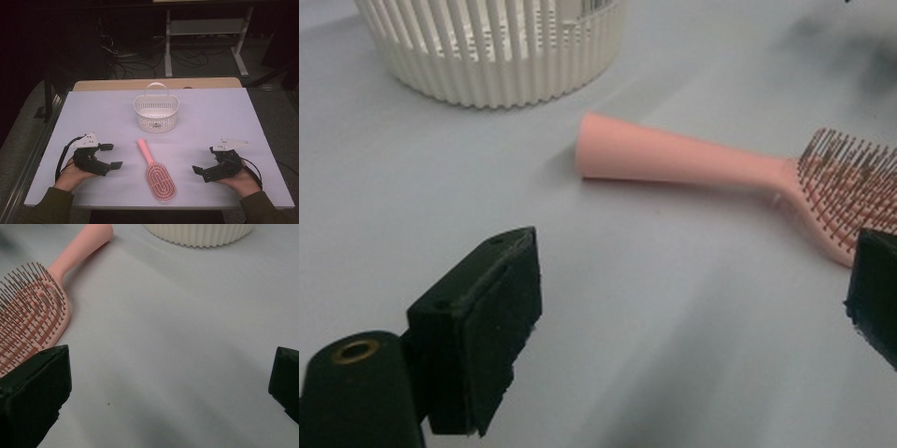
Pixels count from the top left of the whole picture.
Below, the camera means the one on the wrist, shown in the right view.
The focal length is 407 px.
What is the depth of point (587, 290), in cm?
16.6
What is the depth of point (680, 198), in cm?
20.4
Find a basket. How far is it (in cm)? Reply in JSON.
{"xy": [492, 47], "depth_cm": 19.4}
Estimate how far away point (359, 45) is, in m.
0.24
